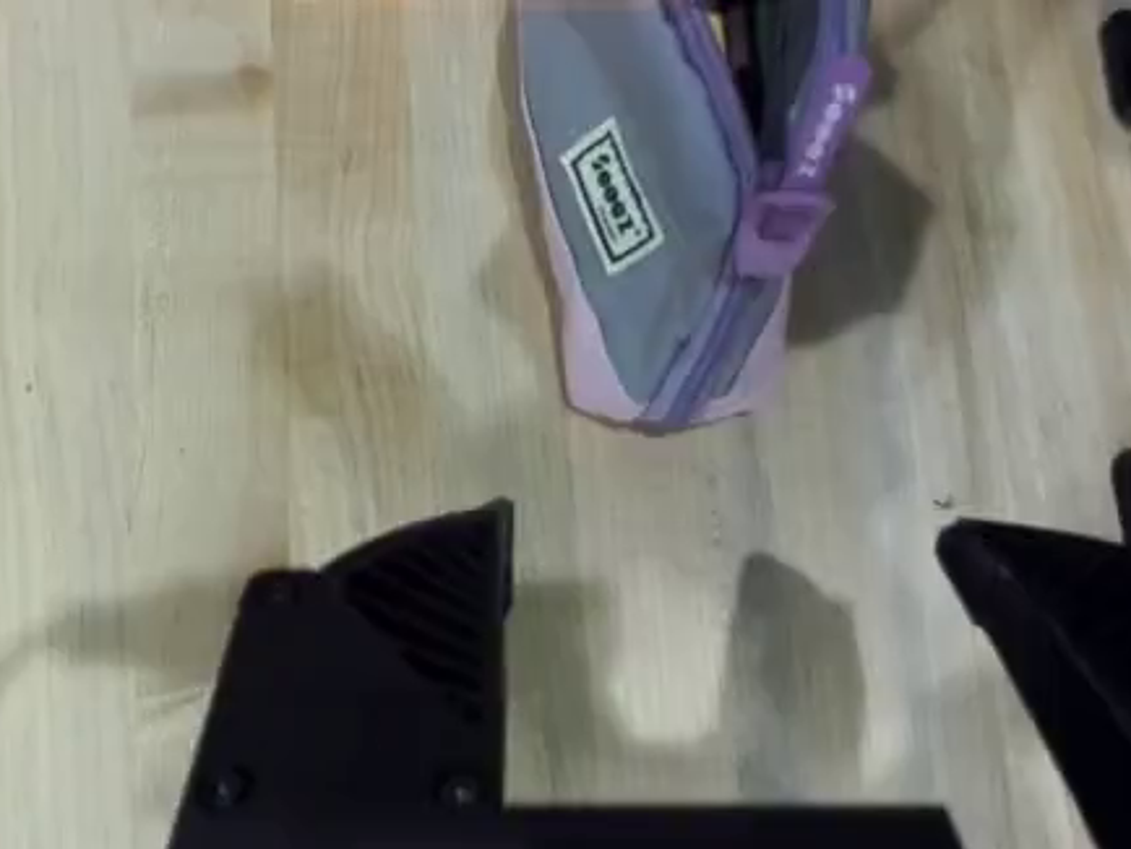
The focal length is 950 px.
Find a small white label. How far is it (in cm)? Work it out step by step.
Pixel: (618, 217)
Edge pixels: (586, 137), (638, 262)
Size in pixels = sqrt((638 - 586)^2 + (262 - 137)^2) = 135 px
Real size ≈ 4.1 cm
Distance from the camera = focal length * real size / size in pixels = 950 * 4.1 / 135 = 28.9 cm
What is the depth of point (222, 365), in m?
0.30
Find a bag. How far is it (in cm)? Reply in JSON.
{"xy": [689, 100], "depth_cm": 24.6}
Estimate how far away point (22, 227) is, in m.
0.30
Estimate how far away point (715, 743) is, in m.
0.30
